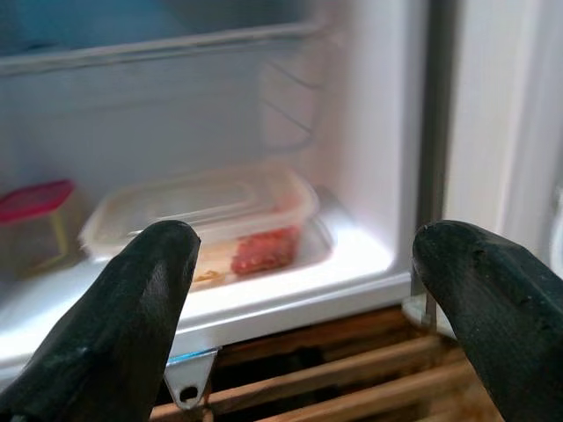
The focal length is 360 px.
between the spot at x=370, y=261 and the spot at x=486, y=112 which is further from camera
The spot at x=370, y=261 is more distant.

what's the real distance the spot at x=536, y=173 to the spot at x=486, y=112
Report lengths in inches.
Close to 2.0 inches.

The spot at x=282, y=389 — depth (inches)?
The camera is 9.8 inches from the spot at x=282, y=389.

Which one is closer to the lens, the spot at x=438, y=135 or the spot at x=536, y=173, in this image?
Should be the spot at x=536, y=173.

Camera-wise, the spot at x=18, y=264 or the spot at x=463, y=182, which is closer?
I'd say the spot at x=463, y=182.

